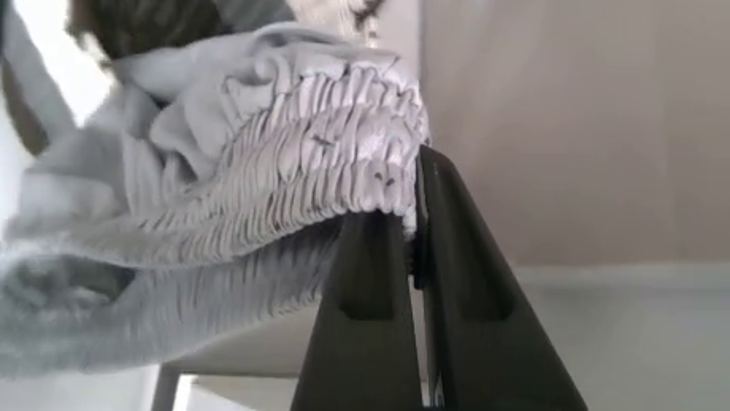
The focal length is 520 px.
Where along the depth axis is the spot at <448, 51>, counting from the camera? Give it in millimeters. I'd say 1307 mm.
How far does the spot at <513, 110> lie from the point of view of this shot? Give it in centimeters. The spot at <513, 110> sits about 114.7 cm away.
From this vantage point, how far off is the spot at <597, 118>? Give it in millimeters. 1016 mm.
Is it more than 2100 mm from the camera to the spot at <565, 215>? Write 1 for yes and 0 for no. 0
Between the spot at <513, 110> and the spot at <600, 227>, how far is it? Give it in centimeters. My estimate is 32.8 cm.
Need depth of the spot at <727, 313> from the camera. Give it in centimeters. I'd say 88.2 cm.
